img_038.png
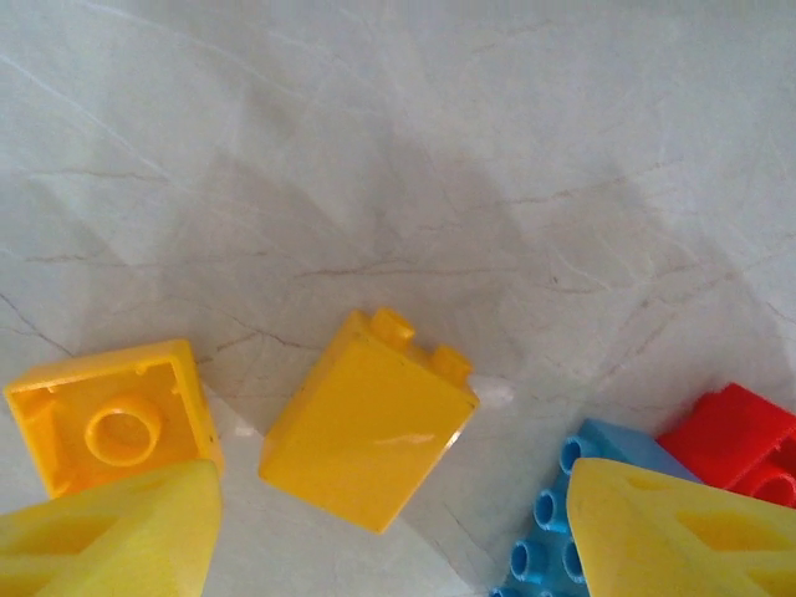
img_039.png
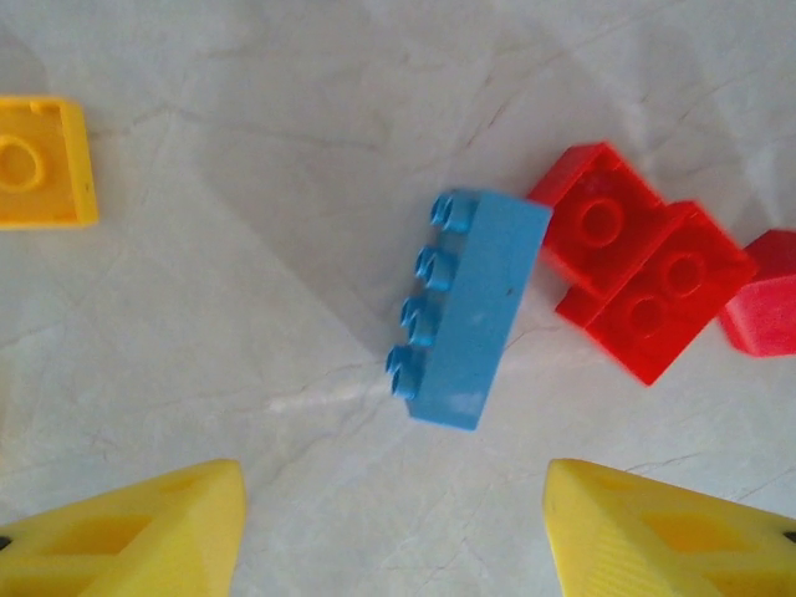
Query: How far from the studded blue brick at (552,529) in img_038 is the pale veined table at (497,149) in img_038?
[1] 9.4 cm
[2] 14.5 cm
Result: 1
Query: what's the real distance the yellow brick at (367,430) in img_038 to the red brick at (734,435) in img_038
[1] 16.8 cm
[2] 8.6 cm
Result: 2
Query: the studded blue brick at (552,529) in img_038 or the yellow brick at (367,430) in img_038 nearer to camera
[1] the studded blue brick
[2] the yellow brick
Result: 2
